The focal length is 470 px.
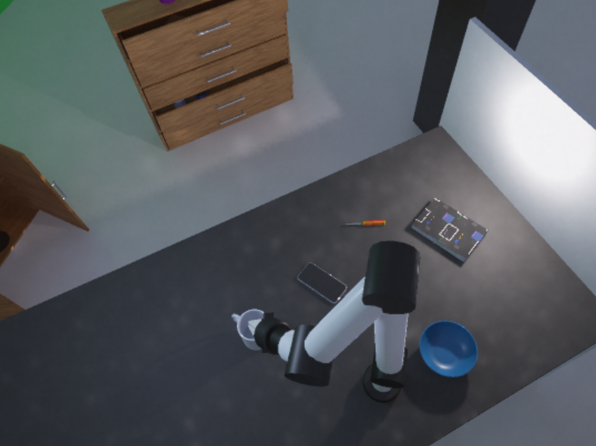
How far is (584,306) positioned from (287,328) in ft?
3.232

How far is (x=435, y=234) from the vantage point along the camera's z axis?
1529 millimetres

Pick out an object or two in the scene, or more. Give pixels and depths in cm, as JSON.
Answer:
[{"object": "bowl", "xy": [449, 349], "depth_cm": 135.1}, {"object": "book", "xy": [449, 229], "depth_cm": 153.4}, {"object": "phone", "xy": [321, 282], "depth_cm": 148.0}]

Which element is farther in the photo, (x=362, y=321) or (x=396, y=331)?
(x=396, y=331)

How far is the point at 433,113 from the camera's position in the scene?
2.547 m

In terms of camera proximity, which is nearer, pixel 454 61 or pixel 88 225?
pixel 454 61

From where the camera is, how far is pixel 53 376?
1384 mm

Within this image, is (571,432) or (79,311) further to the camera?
(571,432)

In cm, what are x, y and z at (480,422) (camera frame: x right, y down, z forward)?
(75.6, 82.7, 191.2)

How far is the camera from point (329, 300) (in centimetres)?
144.8

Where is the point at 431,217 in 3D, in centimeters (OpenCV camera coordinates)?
(44.8, -1.8, 156.2)

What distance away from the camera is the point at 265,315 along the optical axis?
1.011 meters

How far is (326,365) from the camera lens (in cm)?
82.9

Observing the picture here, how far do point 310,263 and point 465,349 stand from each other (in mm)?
532

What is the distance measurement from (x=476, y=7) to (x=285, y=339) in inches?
66.79

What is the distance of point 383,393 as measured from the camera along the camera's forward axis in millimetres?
1269

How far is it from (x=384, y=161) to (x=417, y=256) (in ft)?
3.436

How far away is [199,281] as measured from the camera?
151.6 cm
